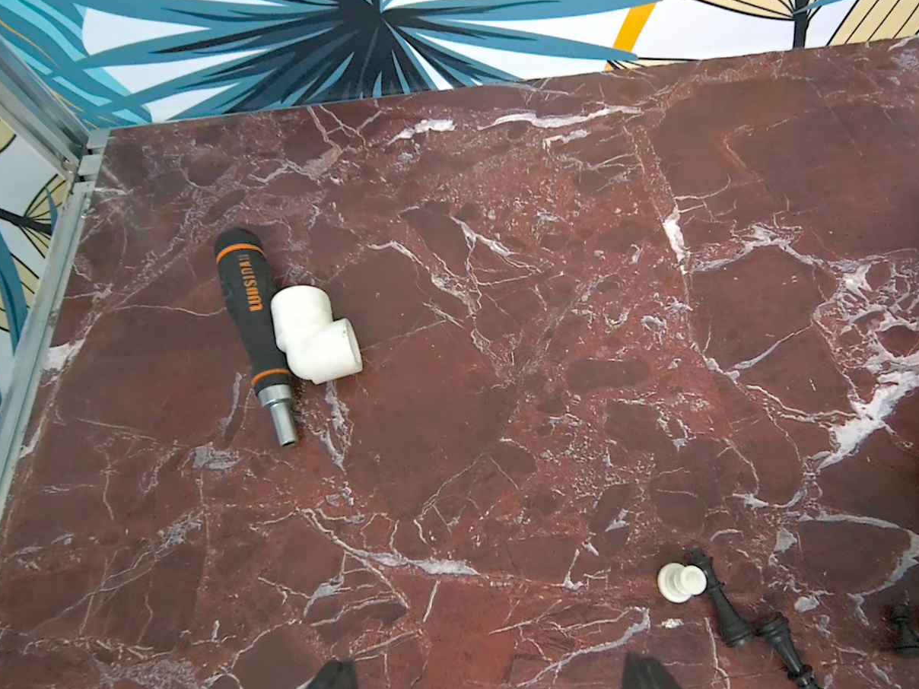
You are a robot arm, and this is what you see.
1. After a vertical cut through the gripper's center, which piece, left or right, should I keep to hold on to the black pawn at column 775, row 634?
Right
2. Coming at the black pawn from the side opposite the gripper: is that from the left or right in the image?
Right
